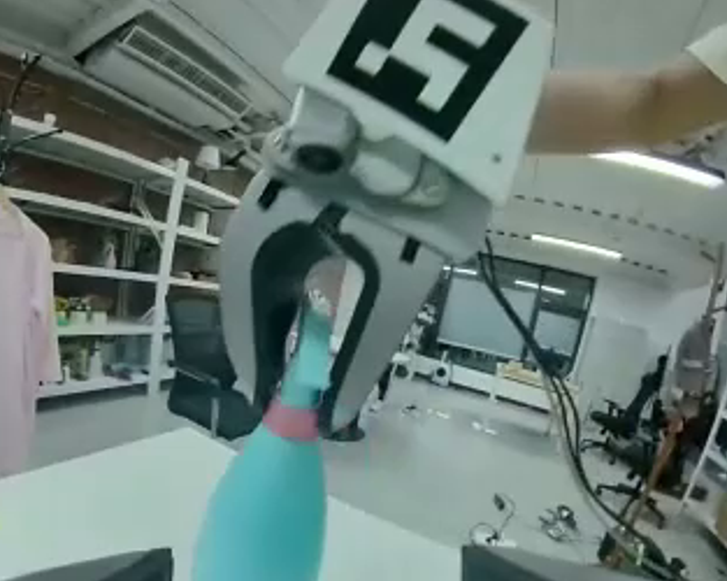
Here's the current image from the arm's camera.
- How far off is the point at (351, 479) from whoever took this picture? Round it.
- 213 centimeters.
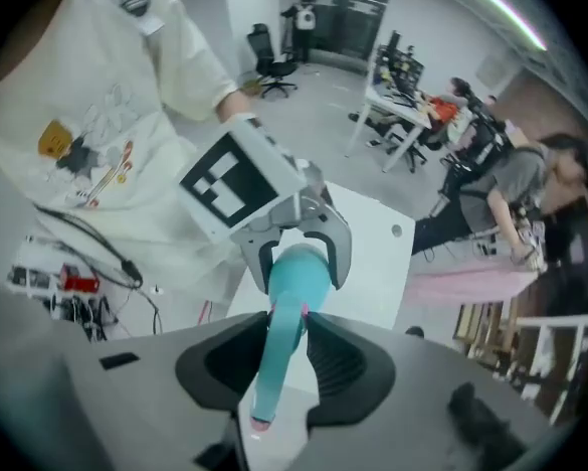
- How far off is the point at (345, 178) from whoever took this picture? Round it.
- 167 centimeters.
